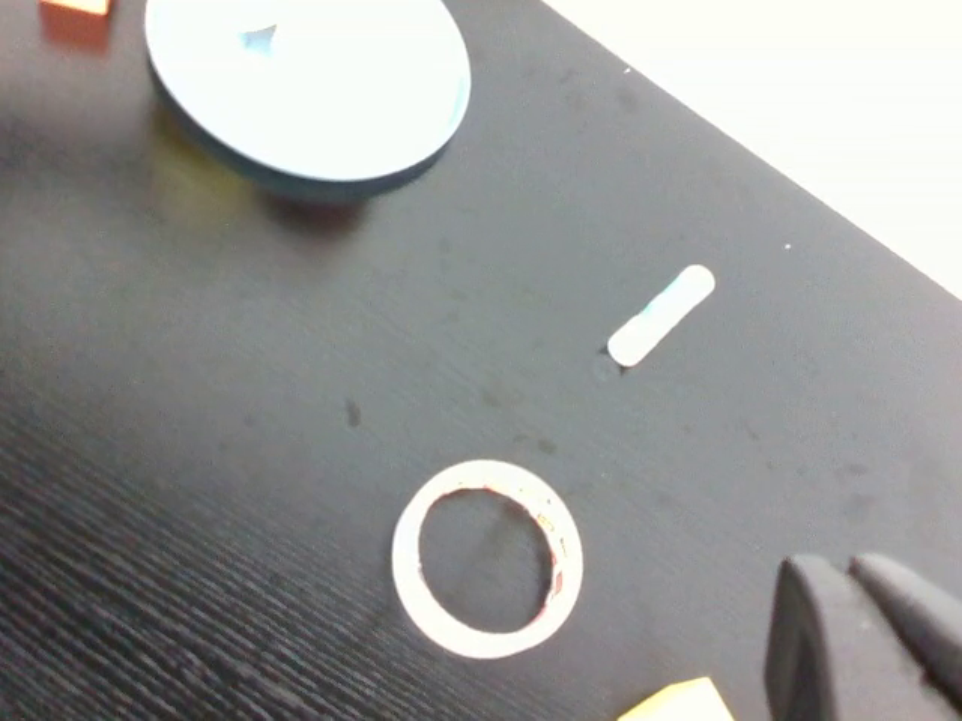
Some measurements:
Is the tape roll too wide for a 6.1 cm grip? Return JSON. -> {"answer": true}
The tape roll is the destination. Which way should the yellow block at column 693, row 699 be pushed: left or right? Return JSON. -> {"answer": "left"}
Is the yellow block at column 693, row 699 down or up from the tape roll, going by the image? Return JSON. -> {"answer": "down"}
